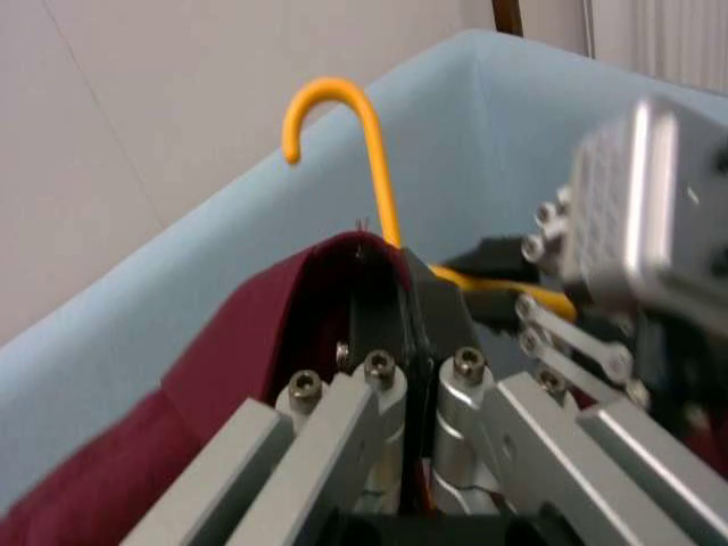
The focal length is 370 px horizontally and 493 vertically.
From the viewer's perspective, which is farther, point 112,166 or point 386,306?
point 112,166

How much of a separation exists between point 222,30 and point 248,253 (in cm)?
27.7

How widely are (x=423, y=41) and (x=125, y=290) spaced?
650mm

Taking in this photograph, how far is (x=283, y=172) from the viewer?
577 mm

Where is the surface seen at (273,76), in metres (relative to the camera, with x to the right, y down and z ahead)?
(-0.152, -0.262, 0.642)

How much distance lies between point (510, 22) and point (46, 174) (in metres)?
0.788

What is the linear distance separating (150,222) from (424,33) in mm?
590

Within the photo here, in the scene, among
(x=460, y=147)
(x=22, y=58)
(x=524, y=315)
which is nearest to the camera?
(x=524, y=315)

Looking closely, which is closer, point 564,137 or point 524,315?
point 524,315

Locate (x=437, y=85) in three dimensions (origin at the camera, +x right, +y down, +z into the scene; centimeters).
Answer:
(13.7, -25.5, 65.5)

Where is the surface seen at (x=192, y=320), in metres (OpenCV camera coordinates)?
(-0.245, 0.048, 0.536)

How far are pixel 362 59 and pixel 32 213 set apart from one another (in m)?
0.559

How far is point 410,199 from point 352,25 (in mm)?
274

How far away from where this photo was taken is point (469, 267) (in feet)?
0.750

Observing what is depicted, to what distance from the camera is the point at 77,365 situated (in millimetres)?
489

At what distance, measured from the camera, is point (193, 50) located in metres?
0.571

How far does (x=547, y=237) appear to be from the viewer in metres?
0.193

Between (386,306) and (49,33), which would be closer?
(386,306)

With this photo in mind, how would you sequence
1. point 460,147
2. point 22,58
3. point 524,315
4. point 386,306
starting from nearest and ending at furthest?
1. point 386,306
2. point 524,315
3. point 22,58
4. point 460,147

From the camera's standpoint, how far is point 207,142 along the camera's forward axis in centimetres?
60.5

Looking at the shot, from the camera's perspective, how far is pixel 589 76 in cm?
53.7

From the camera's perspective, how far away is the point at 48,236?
0.520 meters

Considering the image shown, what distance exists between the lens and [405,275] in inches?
5.18
